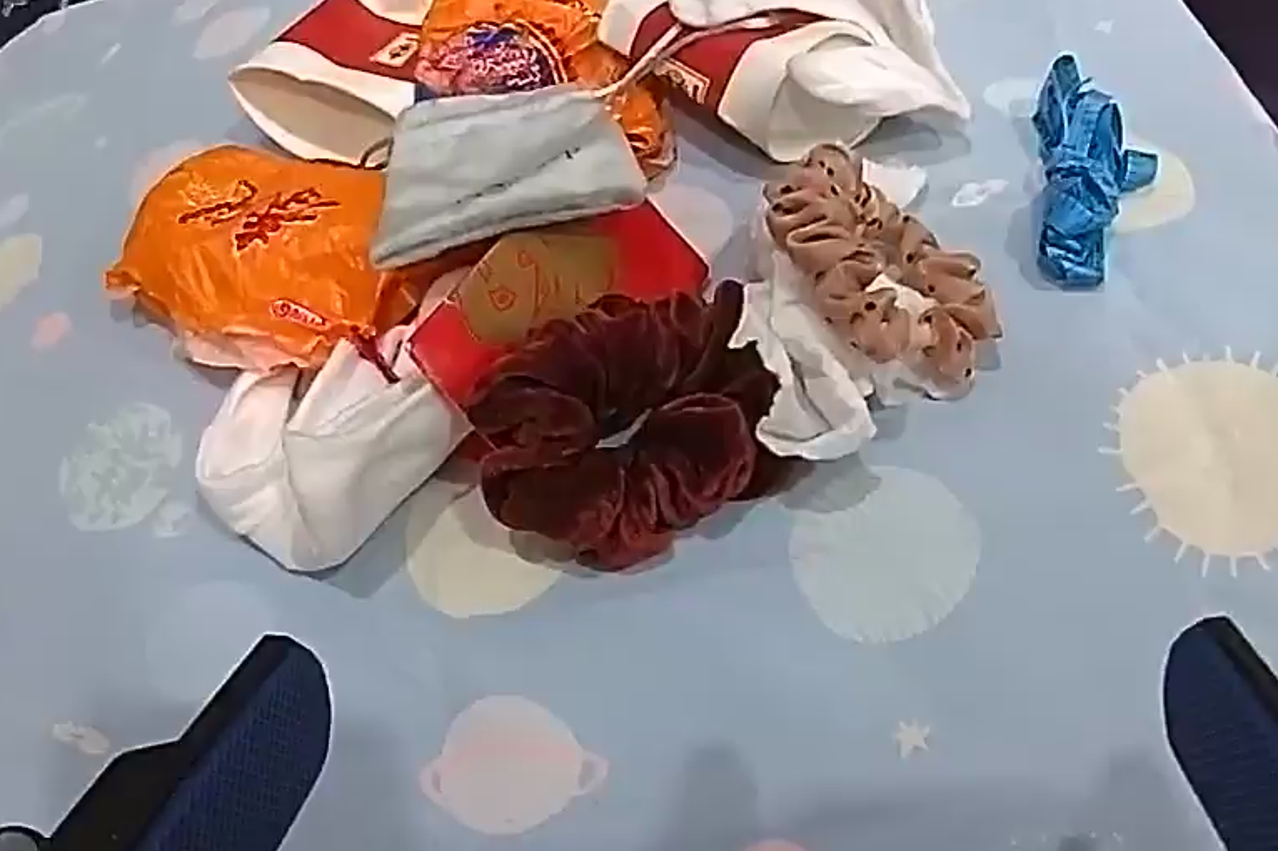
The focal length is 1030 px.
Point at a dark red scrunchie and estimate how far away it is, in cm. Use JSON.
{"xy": [611, 434], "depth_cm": 25.1}
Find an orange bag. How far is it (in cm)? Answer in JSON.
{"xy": [249, 247], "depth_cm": 29.5}
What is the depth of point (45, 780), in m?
0.222
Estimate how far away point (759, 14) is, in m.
0.321
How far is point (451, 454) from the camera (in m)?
0.280
